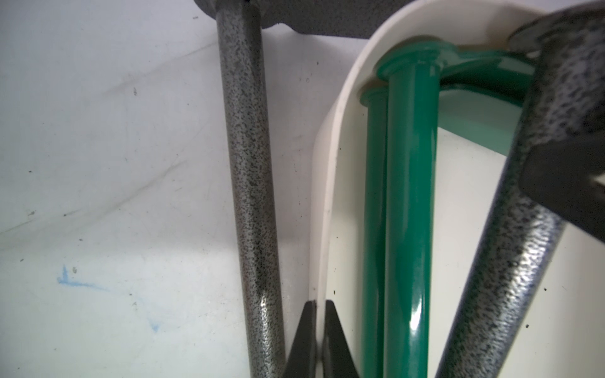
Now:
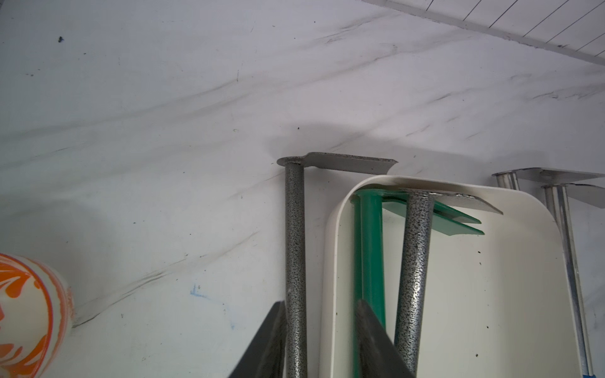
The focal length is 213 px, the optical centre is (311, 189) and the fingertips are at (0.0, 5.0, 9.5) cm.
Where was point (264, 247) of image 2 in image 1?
[197, 191]
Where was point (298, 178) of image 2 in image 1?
[245, 35]
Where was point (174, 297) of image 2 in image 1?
[25, 290]
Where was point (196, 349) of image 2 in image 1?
[92, 368]
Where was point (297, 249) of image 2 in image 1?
[255, 196]
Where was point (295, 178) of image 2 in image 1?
[239, 35]
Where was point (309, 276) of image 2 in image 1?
[287, 242]
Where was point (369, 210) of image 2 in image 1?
[409, 105]
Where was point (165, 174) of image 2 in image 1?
out of view
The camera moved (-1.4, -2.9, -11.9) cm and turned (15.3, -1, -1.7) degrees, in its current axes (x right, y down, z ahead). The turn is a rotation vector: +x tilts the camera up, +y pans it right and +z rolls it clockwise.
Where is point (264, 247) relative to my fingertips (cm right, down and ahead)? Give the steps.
In image 1: (197, 191)
Lens distortion: small
Without the rotation = (197, 191) rotated by (-15.3, 1, 1.7) degrees = (197, 246)
Parallax in x = 197 - 264 = -67 px
Pixels from centre = 197 - 311 = -114 px
Depth = (focal length * move right - pixels from centre * move ahead) / parallax = (213 * (-1.4) - (-114) * (-11.9)) / (-67) = (-298.2 - 1356.6) / (-67) = -1654.8 / (-67) = 24.7 cm
Right of the camera: about -5.5 cm
Down from the camera: about 6.3 cm
Offset = (right, down, depth) - fingertips = (-5.5, 6.3, 24.7) - (0.0, 5.0, 9.5) = (-5.5, 1.3, 15.2) cm
Between the fingers? no
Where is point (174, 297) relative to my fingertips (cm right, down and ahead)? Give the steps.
In image 1: (25, 290)
Lens distortion: small
Without the rotation = (25, 290) rotated by (-15.3, 1, 1.7) degrees = (-19, 357)
Parallax in x = -19 - 174 = -193 px
Pixels from centre = -19 - 311 = -330 px
Depth = (focal length * move right - pixels from centre * move ahead) / parallax = (213 * (-1.4) - (-330) * (-11.9)) / (-193) = (-298.2 - 3927) / (-193) = -4225.2 / (-193) = 21.9 cm
Right of the camera: about -14.2 cm
Down from the camera: about 10.4 cm
Offset = (right, down, depth) - fingertips = (-14.2, 10.4, 21.9) - (0.0, 5.0, 9.5) = (-14.2, 5.4, 12.4) cm
Between the fingers? no
